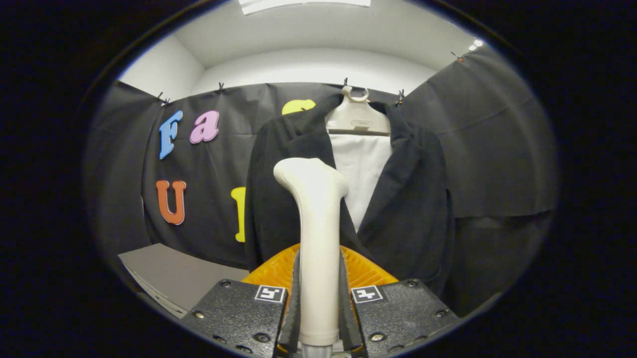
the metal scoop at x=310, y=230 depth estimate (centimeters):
Not in view.
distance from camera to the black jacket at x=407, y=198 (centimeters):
24.5
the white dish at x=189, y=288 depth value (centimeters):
White dish not visible.
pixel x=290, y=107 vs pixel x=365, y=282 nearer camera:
pixel x=365, y=282
